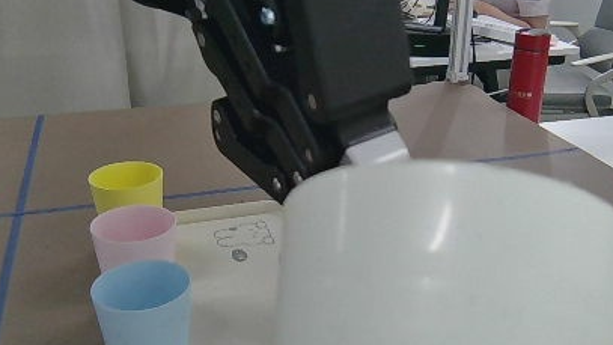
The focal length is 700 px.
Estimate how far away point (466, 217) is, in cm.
13.0
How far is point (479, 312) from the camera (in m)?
0.129
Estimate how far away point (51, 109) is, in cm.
172.1
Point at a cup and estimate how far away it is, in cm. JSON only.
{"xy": [142, 297], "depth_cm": 57.9}
